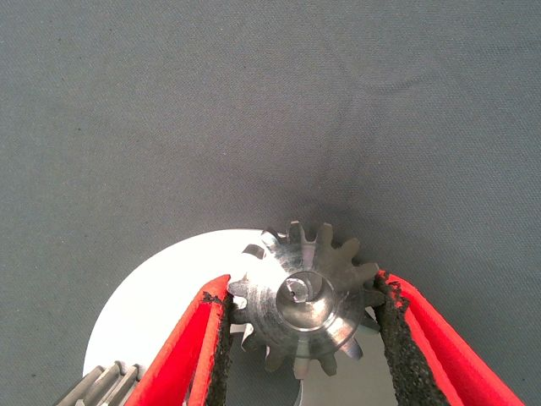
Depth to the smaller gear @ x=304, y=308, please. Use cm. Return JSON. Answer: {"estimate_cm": 8.1}
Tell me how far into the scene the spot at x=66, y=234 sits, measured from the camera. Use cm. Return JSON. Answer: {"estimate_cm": 14.1}
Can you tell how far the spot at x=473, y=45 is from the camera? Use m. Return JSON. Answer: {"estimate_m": 0.143}
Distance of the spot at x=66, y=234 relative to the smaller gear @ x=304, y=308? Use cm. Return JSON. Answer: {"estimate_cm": 11.6}
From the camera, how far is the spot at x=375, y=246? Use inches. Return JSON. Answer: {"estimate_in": 5.7}
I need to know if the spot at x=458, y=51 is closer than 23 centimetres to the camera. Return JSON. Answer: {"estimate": true}
